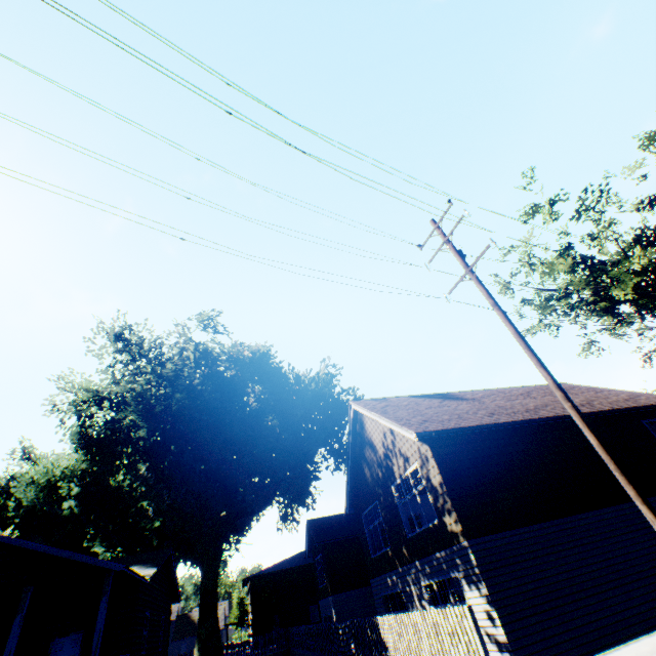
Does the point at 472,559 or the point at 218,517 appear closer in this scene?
the point at 472,559

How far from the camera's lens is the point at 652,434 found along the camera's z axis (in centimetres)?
1463

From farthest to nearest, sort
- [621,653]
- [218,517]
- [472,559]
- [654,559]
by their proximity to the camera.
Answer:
[218,517] → [654,559] → [472,559] → [621,653]

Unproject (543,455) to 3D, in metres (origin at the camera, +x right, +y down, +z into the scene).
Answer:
(8.38, 4.95, 12.73)

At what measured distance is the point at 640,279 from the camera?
904 inches

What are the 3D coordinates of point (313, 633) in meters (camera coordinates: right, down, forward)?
(-0.88, 18.20, 19.52)

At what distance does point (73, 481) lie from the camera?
25.9 meters

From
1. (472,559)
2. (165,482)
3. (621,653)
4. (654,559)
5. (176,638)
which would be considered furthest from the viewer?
(176,638)

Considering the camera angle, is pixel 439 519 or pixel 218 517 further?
pixel 218 517

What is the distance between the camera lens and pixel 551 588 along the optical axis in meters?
9.68

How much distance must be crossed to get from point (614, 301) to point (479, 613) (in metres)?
23.8

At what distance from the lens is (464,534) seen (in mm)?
10211

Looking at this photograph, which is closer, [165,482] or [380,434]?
[380,434]

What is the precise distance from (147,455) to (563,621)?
26.9 m

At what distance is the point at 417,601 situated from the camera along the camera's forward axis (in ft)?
42.2

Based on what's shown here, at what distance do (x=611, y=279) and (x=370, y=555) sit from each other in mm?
25933

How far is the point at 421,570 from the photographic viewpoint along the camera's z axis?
41.2 feet

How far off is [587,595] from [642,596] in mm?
1925

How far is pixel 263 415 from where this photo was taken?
110ft

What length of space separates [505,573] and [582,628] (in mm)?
2240

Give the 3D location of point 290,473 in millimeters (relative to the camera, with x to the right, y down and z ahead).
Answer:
(-4798, 18600, 42062)

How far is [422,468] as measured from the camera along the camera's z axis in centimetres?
1237

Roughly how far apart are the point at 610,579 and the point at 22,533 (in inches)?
2619
